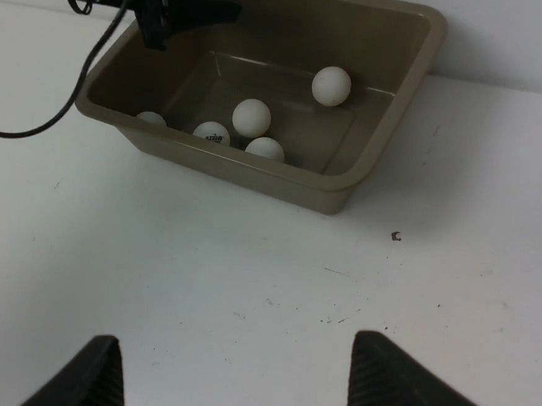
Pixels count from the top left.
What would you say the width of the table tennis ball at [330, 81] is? About 39 mm.
